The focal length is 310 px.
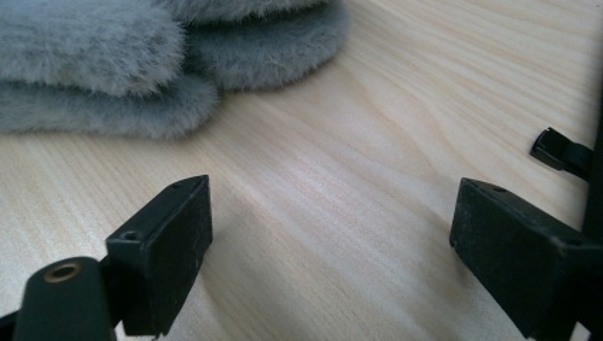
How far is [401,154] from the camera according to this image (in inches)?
4.70

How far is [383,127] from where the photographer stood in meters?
0.126

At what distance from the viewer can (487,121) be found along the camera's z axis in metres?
0.127

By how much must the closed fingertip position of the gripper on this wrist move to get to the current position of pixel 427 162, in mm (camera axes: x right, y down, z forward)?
(39, -9, 5)

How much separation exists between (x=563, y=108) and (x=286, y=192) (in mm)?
123

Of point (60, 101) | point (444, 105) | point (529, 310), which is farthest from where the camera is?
point (444, 105)

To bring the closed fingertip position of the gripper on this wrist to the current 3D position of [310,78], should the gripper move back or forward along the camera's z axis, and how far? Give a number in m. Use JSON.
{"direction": "forward", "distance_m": 0.026}

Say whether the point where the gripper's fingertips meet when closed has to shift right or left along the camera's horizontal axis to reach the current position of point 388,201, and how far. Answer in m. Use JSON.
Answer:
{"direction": "right", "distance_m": 0.022}

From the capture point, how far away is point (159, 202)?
7.2 centimetres

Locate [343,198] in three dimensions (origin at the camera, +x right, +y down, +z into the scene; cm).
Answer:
(1.5, 1.0, 11.1)

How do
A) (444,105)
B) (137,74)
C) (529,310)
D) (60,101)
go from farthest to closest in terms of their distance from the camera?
(444,105) > (60,101) > (137,74) > (529,310)

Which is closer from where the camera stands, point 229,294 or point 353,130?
point 229,294

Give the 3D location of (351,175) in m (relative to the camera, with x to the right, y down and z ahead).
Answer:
(0.019, 0.002, 0.115)

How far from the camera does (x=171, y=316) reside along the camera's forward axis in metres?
0.068

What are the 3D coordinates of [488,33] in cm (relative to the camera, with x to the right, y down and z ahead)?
(9.4, -6.9, 15.4)

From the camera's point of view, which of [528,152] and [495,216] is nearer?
[495,216]

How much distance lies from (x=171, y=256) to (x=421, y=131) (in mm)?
102

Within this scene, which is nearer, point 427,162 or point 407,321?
point 407,321

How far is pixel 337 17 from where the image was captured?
0.433 ft

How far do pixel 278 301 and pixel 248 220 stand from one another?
28 millimetres

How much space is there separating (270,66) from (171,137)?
0.154 feet

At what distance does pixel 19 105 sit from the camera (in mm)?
110

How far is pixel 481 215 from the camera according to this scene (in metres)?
0.075

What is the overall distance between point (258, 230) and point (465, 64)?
0.121 meters

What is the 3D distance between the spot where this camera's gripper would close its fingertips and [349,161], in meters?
0.015

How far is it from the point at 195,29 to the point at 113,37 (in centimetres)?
3.2

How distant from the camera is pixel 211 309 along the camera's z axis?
93mm
